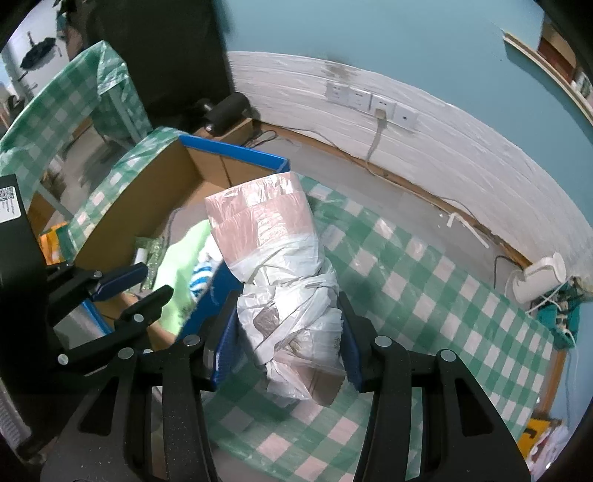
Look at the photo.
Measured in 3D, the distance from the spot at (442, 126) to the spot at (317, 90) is 472 millimetres.
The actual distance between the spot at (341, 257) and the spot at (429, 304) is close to 156 millimetres.
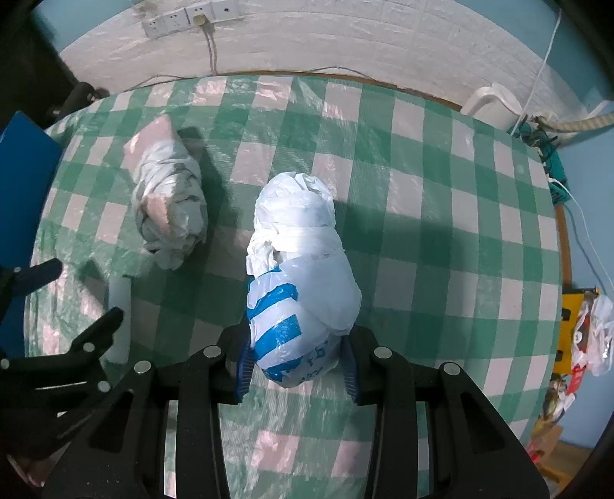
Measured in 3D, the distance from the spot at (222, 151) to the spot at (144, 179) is 68 millimetres.
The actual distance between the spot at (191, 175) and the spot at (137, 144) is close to 64 millimetres.
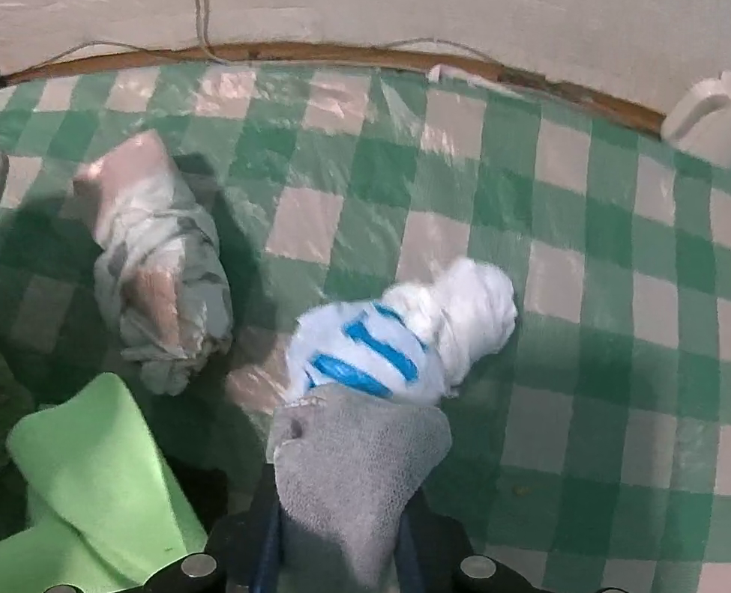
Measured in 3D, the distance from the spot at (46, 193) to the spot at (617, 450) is 319 millimetres.
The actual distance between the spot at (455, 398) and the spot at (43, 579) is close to 170 millimetres.
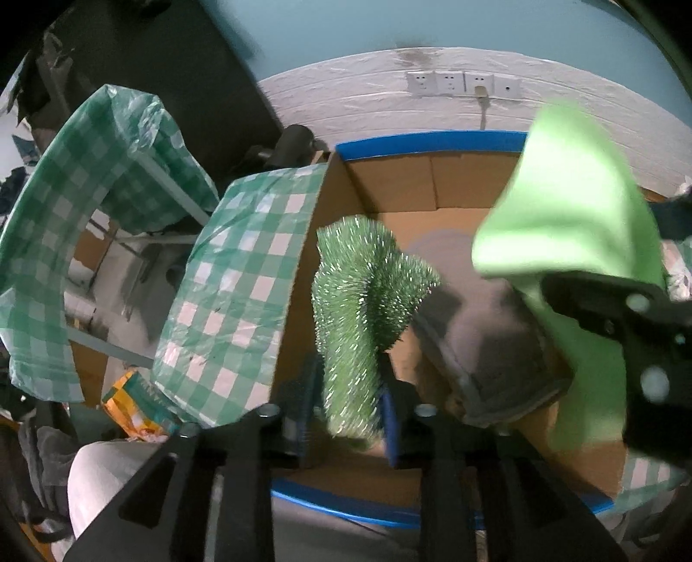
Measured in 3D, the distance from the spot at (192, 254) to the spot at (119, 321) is 1260 millimetres.
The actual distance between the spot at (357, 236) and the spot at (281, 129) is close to 972 millimetres.
